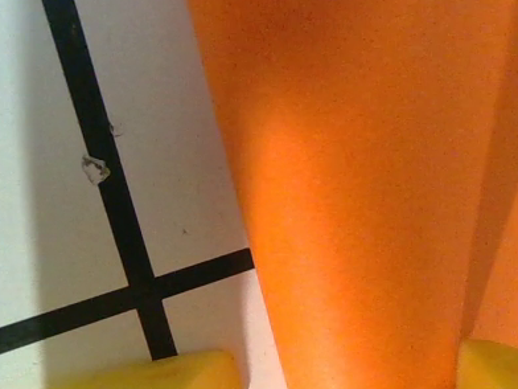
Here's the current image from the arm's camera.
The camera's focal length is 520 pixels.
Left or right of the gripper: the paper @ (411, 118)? For alignment with the paper @ (411, 118), the direction of travel is right.
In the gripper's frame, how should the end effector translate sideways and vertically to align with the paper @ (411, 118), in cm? The sideways and vertical offset from the gripper's axis to the paper @ (411, 118) is 1.2 cm right and 4.1 cm up.
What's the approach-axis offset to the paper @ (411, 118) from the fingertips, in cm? The paper @ (411, 118) lies ahead of the gripper tips, along the gripper axis, by 1.5 cm.
